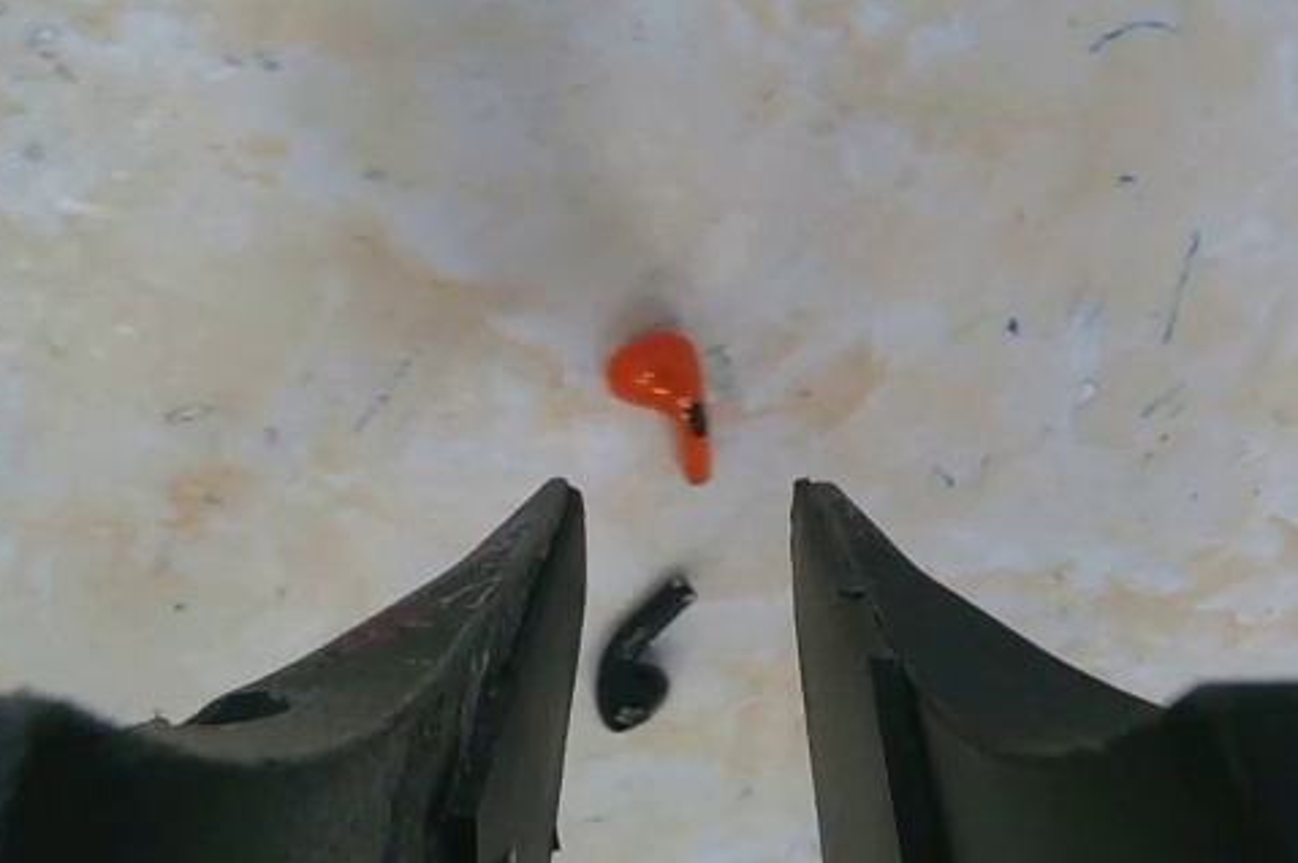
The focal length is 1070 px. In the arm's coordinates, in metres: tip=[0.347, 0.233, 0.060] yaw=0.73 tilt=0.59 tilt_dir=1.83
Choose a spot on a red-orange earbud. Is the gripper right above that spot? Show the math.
Red-orange earbud: pixel (655, 370)
Going straight down, the gripper lands at: (629, 393)
Gap right in the image ≈ 0.005 m
Gap up in the image ≈ 0.004 m
Image right, in the arm's axes = (cos(yaw), sin(yaw)) = (cos(0.73), sin(0.73)) = (0.745, 0.667)
Image up, in the arm's axes = (-sin(yaw), cos(yaw)) = (-0.667, 0.745)
Move = gap right × image right + gap up × image up = 0.005 × (0.745, 0.667) + 0.004 × (-0.667, 0.745) = (0.001, 0.006) m
Goal = tip + move = (0.347, 0.233) + (0.001, 0.006) = (0.348, 0.239) m
Distance to move = √(0.001² + 0.006²) = 0.006 m
Lined up (within 0.02 m)? 0.006 < 0.02, so yes
